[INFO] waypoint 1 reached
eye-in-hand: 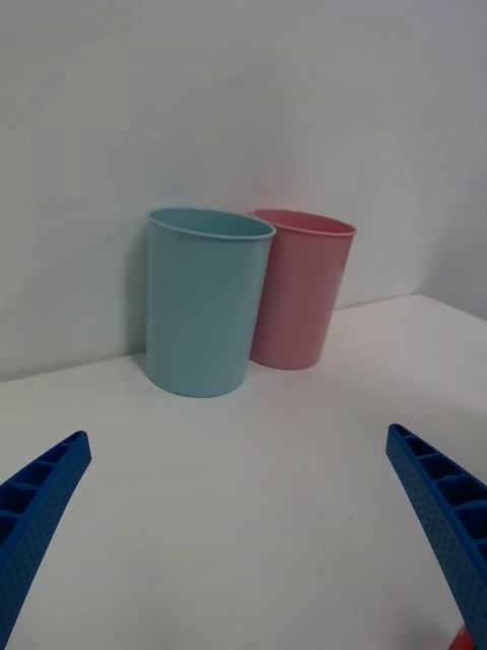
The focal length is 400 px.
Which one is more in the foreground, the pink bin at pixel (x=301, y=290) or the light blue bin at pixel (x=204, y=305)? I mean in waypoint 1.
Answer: the light blue bin
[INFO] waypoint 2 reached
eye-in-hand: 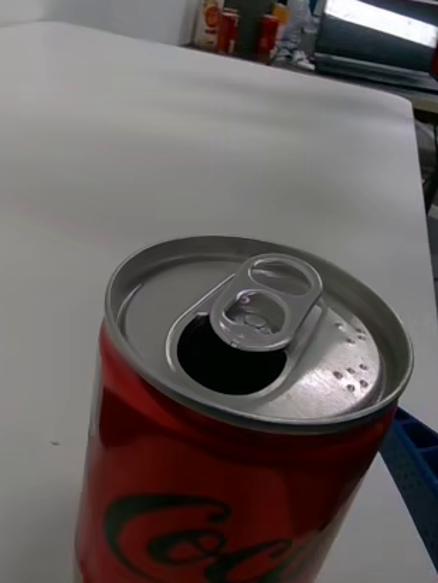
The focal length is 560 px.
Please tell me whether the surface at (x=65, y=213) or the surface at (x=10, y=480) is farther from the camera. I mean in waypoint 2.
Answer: the surface at (x=65, y=213)
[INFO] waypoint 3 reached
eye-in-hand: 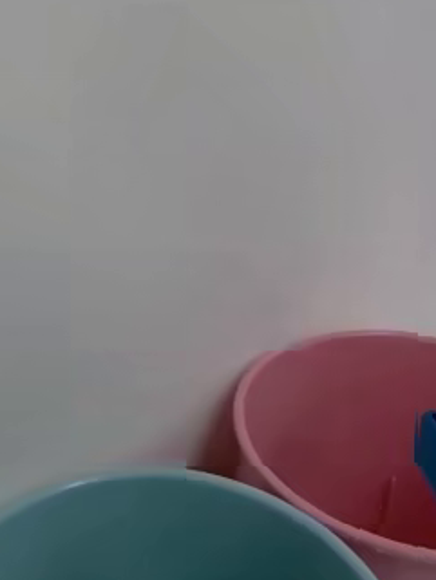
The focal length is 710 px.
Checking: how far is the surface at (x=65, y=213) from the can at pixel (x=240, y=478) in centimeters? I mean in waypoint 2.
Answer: around 27.9cm
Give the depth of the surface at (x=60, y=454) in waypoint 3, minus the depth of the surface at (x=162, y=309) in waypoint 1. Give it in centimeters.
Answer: -20.9cm
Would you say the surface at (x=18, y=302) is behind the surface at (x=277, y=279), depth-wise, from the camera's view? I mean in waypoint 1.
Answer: no
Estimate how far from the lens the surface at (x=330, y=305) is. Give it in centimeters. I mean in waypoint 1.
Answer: around 62.0cm
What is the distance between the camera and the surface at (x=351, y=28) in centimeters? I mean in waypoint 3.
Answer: around 34.4cm
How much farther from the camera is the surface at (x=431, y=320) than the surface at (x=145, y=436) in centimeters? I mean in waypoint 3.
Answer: around 21.2cm
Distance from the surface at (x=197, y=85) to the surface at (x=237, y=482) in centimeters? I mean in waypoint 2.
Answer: around 64.1cm
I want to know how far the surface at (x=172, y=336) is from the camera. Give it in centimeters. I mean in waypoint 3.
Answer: around 31.9cm
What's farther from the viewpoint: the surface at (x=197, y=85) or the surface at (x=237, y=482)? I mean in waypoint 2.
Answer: the surface at (x=197, y=85)
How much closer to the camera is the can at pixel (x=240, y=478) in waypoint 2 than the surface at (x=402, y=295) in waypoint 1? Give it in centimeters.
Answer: 97.0cm
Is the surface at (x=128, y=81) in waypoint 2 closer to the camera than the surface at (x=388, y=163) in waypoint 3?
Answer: no
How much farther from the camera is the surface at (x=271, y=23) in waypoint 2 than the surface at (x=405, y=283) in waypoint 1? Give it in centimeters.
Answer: 57.1cm
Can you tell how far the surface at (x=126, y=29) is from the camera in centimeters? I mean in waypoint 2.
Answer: around 117.2cm
